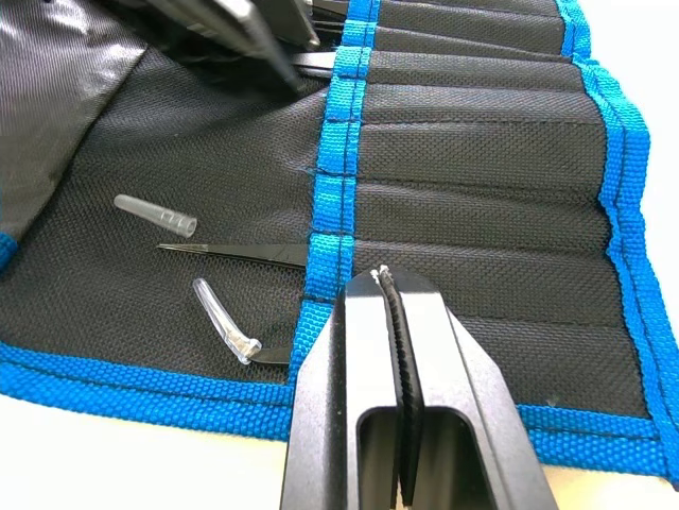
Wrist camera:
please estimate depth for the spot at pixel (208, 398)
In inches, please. 4 in
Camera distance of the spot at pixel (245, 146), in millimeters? 130 mm
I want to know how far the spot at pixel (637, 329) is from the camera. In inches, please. 4 in
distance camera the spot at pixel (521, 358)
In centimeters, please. 10 cm
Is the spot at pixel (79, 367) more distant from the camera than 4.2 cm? yes
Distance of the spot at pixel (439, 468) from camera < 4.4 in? yes
